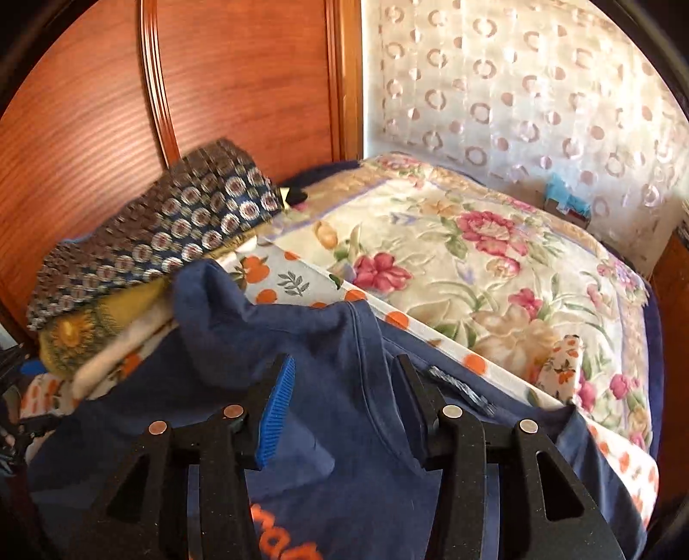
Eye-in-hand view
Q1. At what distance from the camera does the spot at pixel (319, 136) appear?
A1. That's 101.7 centimeters.

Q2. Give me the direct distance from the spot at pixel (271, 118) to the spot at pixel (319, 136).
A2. About 27.4 centimeters apart.

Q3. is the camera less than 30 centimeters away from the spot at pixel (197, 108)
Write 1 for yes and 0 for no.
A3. 0

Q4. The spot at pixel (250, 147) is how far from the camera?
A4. Its depth is about 80.3 centimeters.

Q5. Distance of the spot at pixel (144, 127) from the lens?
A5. Looks like 48.0 centimeters.

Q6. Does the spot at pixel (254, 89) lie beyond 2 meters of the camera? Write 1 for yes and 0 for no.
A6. 0

